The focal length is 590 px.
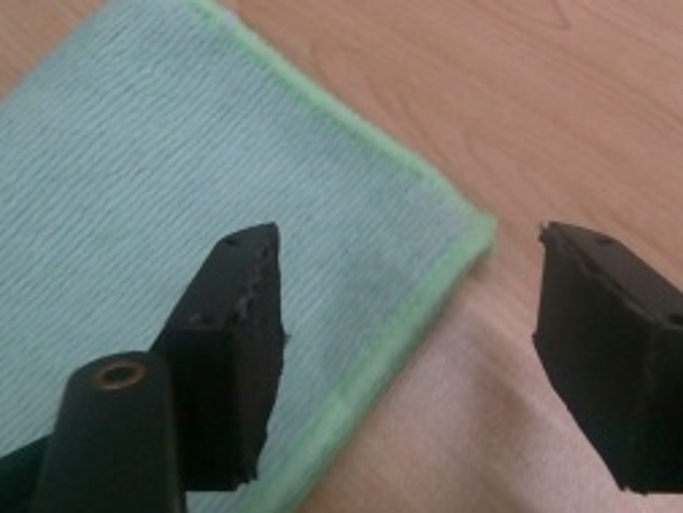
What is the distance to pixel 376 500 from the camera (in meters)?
0.12

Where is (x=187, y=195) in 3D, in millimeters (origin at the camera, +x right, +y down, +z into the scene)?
(-37, -15, 142)

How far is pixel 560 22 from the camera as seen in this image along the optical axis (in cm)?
16.8

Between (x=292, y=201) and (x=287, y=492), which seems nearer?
(x=287, y=492)

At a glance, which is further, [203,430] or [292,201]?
[292,201]

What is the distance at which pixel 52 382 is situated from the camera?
0.12 m

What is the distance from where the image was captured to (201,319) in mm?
72

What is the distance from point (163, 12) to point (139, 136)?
34 millimetres

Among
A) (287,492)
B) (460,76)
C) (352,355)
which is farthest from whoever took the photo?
(460,76)

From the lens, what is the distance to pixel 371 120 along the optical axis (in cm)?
15.9

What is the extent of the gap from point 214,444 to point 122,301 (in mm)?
67

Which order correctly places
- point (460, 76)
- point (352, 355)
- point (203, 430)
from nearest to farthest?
point (203, 430), point (352, 355), point (460, 76)

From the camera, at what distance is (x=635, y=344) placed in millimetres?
71

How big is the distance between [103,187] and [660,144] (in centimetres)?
14.1

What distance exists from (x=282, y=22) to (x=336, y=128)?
0.165 feet

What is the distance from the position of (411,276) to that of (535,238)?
34 millimetres

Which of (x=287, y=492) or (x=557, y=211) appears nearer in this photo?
(x=287, y=492)

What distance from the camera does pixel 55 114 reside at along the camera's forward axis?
0.14m

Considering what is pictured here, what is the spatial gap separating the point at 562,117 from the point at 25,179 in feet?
0.45

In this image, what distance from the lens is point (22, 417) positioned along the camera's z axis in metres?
0.11

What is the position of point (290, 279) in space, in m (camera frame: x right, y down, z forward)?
(-0.011, 0.005, 0.127)

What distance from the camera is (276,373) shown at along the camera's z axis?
91 millimetres

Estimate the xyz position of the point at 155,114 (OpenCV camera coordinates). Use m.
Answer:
(-0.046, -0.035, 0.145)
